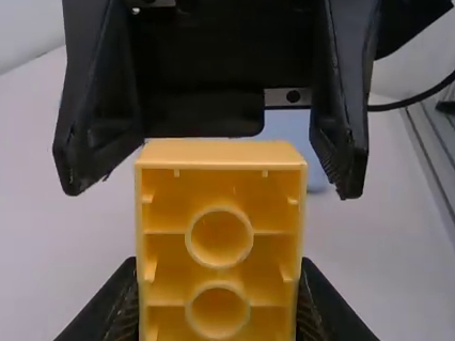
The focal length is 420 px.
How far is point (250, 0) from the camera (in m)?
0.152
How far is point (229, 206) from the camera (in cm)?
7.7
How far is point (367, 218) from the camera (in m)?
0.507
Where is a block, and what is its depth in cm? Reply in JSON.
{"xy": [219, 203], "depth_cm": 7.8}
